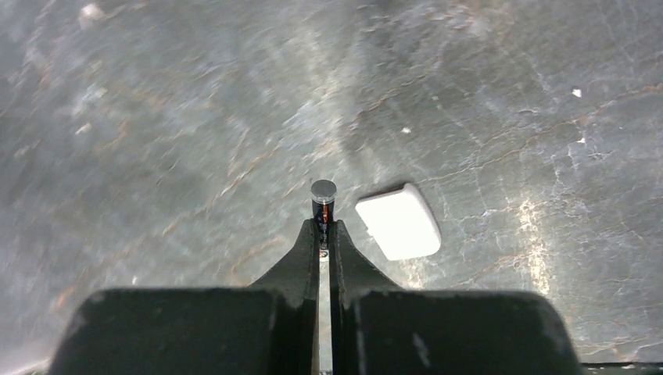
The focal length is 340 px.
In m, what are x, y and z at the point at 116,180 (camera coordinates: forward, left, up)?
(0.223, 0.142, 0.005)

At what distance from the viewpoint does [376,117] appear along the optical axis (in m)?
0.164

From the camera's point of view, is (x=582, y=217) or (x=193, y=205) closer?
(x=582, y=217)

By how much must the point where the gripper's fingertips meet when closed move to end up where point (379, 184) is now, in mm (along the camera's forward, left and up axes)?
(37, -29, 19)

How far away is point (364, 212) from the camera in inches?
7.70

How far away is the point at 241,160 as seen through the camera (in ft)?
0.637

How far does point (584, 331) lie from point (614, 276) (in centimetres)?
5.6

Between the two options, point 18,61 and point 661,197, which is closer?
point 661,197

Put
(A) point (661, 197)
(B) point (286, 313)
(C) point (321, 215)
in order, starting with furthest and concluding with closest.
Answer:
(A) point (661, 197)
(C) point (321, 215)
(B) point (286, 313)

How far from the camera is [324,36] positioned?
0.146 meters

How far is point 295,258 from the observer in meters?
0.098

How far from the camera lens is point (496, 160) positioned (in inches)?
6.53

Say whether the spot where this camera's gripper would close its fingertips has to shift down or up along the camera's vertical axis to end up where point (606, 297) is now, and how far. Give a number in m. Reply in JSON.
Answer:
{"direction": "down", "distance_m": 0.050}

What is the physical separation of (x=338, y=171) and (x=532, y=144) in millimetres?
96

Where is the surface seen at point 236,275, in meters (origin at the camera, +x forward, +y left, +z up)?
(0.261, 0.072, -0.067)

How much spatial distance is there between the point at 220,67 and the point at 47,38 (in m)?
0.093

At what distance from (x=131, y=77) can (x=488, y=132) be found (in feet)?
0.596

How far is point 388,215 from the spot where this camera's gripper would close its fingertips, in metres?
0.055

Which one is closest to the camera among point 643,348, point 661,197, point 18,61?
point 661,197

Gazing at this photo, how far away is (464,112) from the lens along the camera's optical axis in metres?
0.155

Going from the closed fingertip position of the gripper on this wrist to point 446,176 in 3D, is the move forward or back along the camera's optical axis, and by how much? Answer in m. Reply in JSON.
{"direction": "forward", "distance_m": 0.027}

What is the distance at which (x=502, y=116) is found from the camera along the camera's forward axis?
0.500ft

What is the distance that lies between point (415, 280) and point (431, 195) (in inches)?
2.86

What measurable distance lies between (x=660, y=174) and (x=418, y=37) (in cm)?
13.0

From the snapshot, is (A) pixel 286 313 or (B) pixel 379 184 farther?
(B) pixel 379 184

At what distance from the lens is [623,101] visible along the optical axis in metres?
0.140

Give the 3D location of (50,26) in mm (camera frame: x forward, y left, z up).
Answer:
(167, 139, 81)
